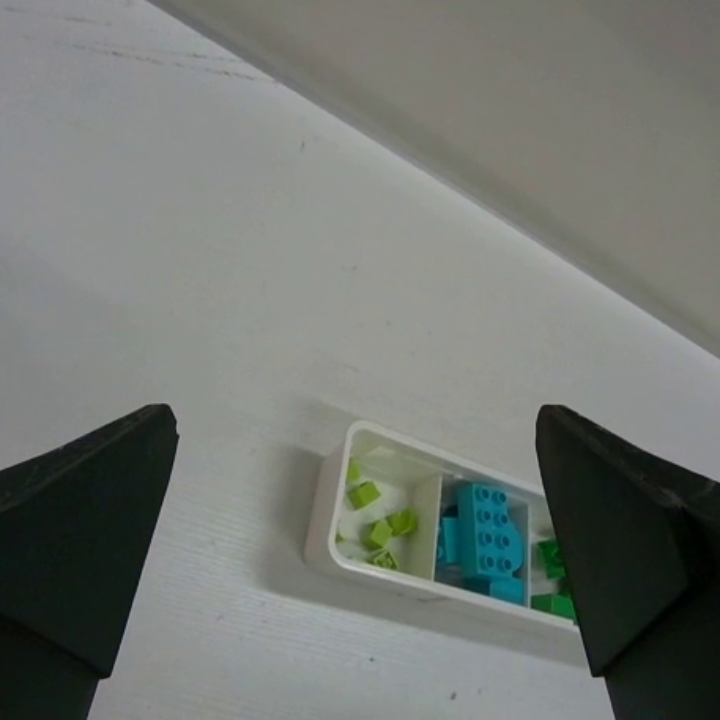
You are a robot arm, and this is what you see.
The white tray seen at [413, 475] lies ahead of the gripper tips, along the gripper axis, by 5.4 inches.
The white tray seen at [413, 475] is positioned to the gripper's right.
